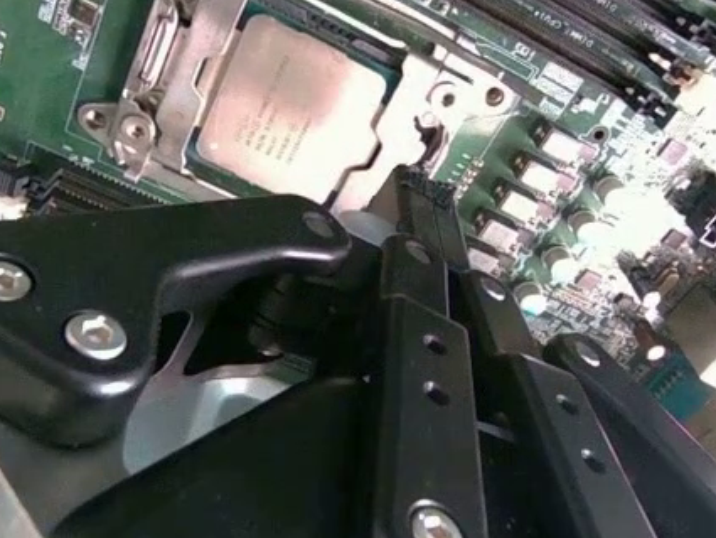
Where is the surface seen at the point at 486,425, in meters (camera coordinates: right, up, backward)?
(0.018, -0.022, -0.093)

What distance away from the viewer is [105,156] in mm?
190

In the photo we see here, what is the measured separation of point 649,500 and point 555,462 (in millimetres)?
27

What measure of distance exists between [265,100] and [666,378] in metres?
0.16

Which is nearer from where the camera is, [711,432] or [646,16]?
[646,16]

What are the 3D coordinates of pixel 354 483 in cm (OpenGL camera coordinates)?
(0.0, -2.3, -7.3)

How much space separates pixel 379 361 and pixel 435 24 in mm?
110

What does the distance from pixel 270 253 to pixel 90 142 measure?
112 millimetres

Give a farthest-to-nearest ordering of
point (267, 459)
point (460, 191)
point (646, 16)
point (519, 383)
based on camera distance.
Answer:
point (460, 191), point (646, 16), point (519, 383), point (267, 459)

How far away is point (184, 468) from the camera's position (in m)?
0.07

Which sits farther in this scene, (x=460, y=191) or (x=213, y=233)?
(x=460, y=191)

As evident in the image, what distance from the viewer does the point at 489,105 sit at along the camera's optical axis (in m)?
0.18

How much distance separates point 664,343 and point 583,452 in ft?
0.48

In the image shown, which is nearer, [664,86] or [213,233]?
[213,233]

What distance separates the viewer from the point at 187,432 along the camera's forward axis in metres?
0.20

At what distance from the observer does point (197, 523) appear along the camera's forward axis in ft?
0.20

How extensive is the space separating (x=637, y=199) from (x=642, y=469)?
11.4cm

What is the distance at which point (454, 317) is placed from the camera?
0.397ft

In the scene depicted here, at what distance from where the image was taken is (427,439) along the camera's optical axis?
75 millimetres

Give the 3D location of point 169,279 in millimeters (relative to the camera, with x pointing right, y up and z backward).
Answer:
(-24, -1, -86)

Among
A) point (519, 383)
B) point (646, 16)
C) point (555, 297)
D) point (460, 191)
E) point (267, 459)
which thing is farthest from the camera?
point (555, 297)

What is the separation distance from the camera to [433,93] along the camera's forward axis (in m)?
0.17

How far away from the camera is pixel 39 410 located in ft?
0.22
